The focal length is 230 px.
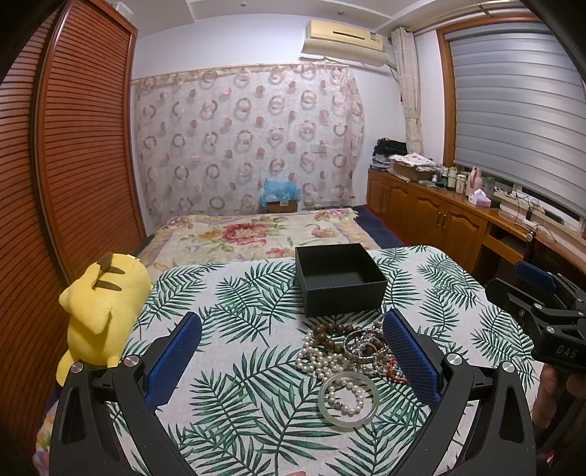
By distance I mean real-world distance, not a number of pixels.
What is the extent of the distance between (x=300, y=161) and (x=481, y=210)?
1691 millimetres

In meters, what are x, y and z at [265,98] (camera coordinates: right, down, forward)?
(-0.256, -1.432, 1.782)

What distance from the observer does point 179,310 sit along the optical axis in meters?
0.341

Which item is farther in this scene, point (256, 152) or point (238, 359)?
point (256, 152)

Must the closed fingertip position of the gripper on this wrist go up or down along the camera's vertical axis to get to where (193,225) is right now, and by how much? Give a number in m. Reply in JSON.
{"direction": "up", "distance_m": 0.188}

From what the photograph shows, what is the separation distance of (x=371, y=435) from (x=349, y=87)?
2.532 m

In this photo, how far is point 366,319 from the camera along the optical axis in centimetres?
32.5

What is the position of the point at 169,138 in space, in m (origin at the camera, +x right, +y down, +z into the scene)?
(-1.184, -1.066, 1.736)

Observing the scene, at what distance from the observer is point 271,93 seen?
176.5cm

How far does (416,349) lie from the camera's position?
75 millimetres

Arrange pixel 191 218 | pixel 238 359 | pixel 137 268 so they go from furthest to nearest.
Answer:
pixel 191 218, pixel 137 268, pixel 238 359

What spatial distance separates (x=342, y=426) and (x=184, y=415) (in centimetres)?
17.5

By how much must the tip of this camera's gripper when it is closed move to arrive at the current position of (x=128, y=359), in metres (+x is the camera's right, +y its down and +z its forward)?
(-0.061, 0.006, -0.071)

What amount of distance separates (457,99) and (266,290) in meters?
2.249

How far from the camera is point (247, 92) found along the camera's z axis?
5.639ft

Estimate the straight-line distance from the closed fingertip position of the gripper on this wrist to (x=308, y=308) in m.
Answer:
0.200

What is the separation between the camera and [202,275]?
0.432 m

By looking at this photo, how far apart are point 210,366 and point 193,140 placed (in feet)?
6.990

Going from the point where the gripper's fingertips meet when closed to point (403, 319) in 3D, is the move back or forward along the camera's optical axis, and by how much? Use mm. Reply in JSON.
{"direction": "back", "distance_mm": 35}

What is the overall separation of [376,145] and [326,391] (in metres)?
2.466

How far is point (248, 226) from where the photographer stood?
1.375 m

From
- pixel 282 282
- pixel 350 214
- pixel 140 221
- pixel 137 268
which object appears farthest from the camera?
pixel 350 214

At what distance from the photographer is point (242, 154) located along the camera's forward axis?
199.3 centimetres

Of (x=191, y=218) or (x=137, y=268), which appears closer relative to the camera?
(x=137, y=268)

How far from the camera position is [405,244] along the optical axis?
1.147 m

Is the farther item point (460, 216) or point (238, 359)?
point (460, 216)

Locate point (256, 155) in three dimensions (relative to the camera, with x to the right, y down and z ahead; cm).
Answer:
(-34.6, -90.9, 202.6)
